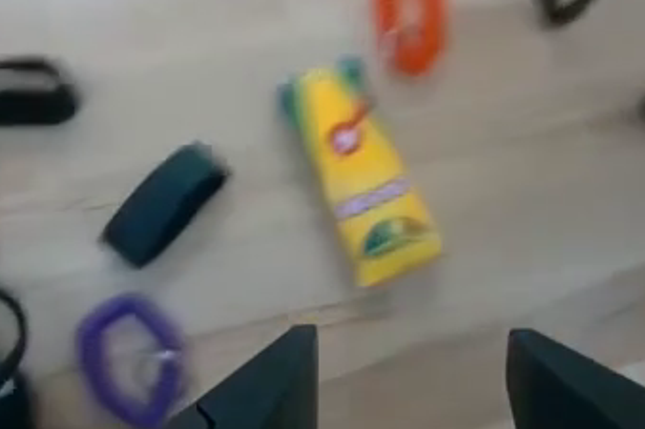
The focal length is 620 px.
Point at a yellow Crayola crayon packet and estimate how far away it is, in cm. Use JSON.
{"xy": [384, 224], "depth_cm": 26.4}
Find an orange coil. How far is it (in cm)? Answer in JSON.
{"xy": [415, 40], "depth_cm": 28.2}
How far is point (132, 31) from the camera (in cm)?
28.1
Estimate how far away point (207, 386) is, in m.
0.27
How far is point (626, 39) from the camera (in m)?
0.30
